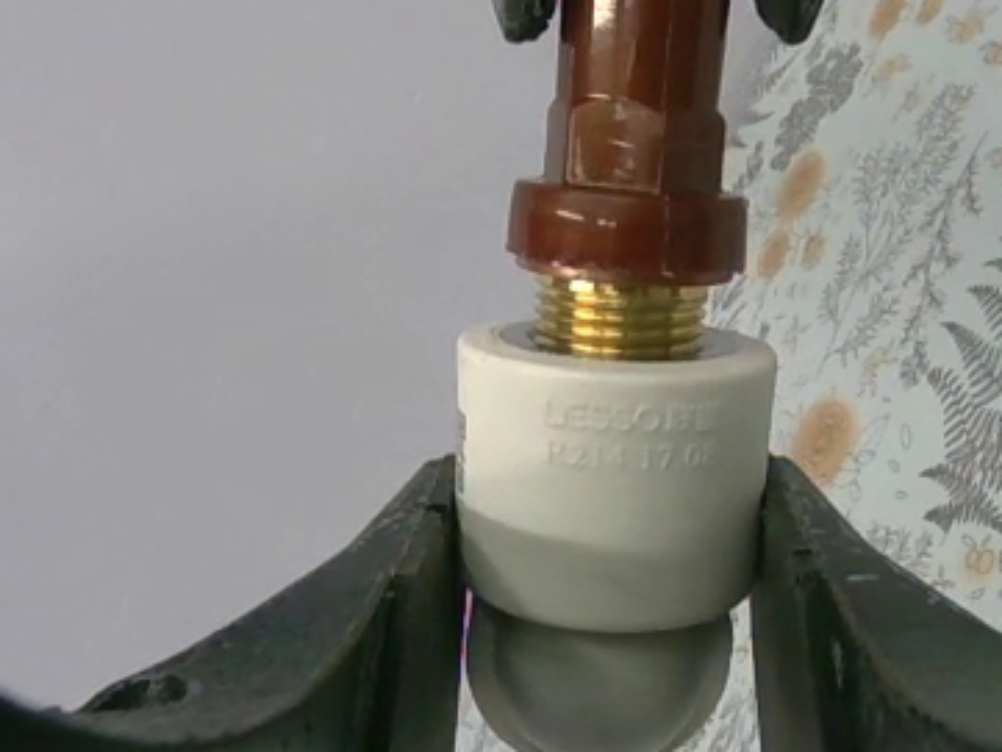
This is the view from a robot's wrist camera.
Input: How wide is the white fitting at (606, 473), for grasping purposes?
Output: About 0.035 meters
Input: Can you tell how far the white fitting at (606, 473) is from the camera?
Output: About 0.119 meters
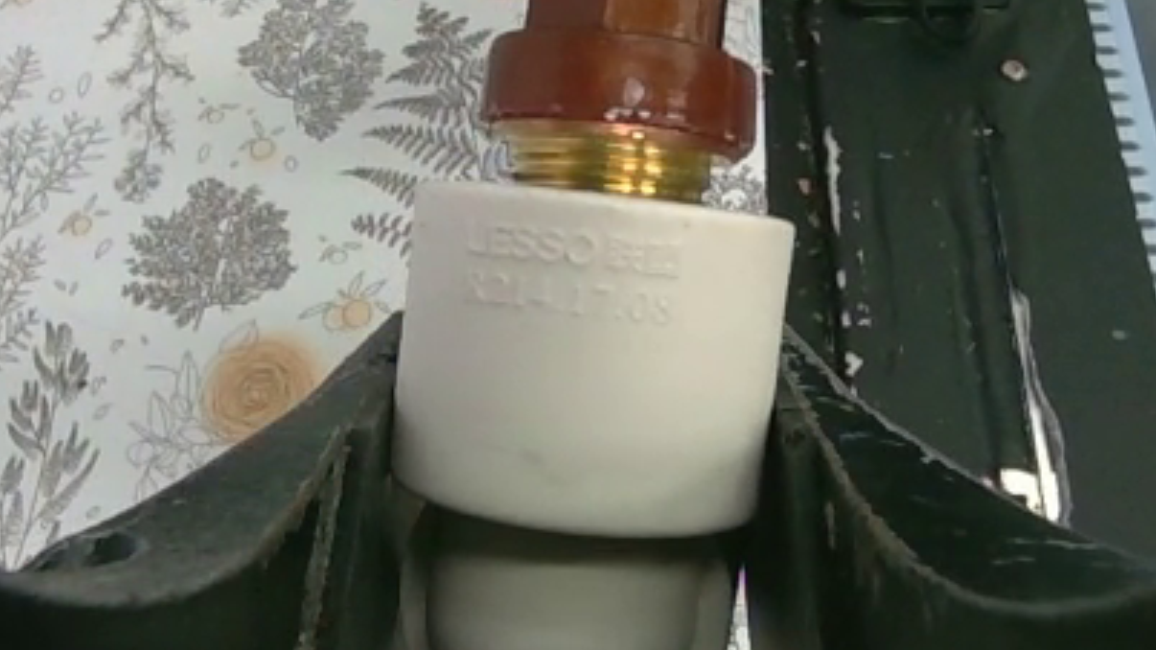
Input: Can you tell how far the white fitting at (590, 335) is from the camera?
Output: About 0.095 meters
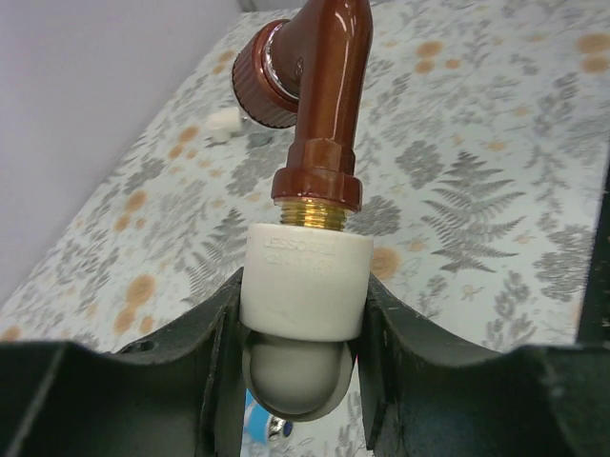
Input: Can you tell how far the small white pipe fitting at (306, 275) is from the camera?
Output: About 0.098 meters
